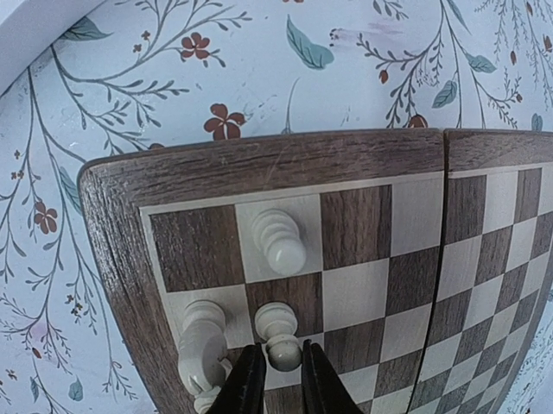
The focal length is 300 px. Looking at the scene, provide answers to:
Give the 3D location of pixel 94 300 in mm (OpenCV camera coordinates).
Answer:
(-91, 47, 121)

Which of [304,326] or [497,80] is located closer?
[304,326]

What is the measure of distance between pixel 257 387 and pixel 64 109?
13.0cm

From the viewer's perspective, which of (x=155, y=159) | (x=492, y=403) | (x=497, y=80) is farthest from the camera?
(x=492, y=403)

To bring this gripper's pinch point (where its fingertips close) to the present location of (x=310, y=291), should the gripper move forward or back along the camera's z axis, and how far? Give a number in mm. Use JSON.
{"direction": "forward", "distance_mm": 18}

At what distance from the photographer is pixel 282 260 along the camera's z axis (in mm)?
78

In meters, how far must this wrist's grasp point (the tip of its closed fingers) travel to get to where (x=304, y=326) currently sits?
0.024

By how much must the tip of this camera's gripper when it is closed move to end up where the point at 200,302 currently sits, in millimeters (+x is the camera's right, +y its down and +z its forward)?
(-30, -16, 11)

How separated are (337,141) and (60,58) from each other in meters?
0.125

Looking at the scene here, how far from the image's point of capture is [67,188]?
0.356ft

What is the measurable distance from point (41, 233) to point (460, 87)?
22.9cm

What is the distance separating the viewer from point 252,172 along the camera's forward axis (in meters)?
0.097

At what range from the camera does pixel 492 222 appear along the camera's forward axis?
12.4 cm

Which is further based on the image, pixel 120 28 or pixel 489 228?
pixel 489 228

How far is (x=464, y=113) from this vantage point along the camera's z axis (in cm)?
13.6

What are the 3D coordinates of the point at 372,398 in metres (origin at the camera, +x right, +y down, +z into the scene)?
(0.054, 0.110, 0.137)

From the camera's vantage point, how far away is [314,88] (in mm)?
120

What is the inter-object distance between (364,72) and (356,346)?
4.99 inches

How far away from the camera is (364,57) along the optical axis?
0.120m

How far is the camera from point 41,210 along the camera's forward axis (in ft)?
0.353

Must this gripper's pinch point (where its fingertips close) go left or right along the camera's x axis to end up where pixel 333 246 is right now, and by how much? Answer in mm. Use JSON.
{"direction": "right", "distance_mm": 20}

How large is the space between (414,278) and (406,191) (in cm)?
4.1

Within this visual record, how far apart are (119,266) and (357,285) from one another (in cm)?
9.3

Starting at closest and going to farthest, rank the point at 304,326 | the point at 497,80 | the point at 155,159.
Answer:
the point at 155,159, the point at 304,326, the point at 497,80

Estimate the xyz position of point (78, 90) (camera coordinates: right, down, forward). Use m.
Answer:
(-0.086, -0.050, 0.100)

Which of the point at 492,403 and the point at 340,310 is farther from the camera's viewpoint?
the point at 492,403

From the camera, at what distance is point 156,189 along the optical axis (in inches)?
3.66
